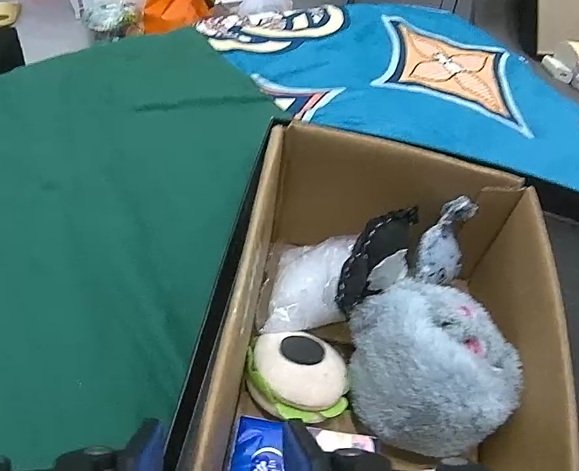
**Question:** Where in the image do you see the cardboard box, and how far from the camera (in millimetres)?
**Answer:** x=538, y=295, 227 mm

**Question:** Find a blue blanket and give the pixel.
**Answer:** x=426, y=66

